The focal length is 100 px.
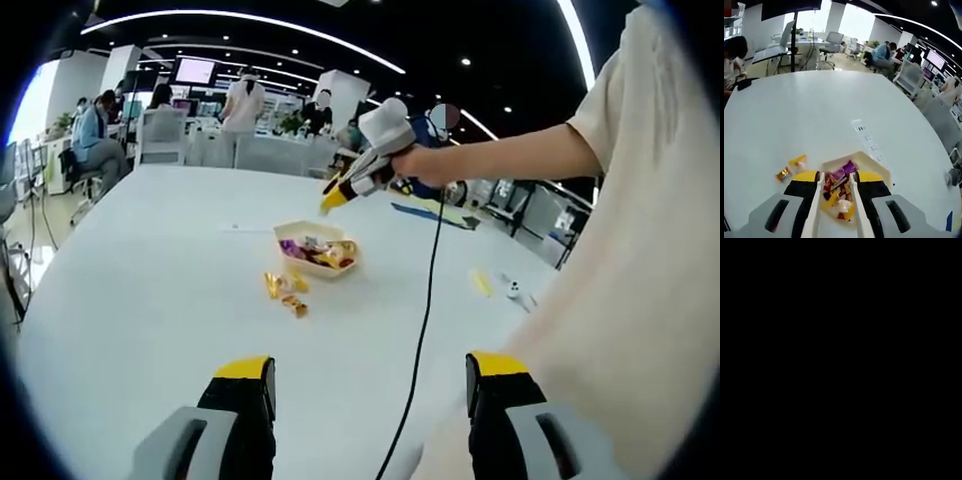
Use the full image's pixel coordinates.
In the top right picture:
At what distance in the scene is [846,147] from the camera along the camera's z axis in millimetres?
314

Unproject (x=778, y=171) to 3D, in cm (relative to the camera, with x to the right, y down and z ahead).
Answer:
(-16.6, 13.8, 21.1)

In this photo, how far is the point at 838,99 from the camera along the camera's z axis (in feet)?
1.514

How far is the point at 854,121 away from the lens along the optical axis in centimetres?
39.5

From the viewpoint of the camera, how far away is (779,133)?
285 millimetres

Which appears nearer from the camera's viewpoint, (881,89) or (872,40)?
(881,89)

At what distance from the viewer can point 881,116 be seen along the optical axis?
45.8cm

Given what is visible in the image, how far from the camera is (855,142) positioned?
0.334 metres

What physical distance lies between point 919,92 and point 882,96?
163.3 centimetres

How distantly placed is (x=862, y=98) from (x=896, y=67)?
343.9cm

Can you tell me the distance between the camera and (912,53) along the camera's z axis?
228.1 cm

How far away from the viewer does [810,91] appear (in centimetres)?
45.4

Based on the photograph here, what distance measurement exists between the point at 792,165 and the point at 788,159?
0.027 m

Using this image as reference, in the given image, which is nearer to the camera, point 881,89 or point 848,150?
point 848,150

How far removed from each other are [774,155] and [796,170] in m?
0.082

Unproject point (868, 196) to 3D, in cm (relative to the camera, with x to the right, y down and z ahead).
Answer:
(1.9, 5.6, 6.0)

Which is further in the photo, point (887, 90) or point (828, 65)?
point (828, 65)
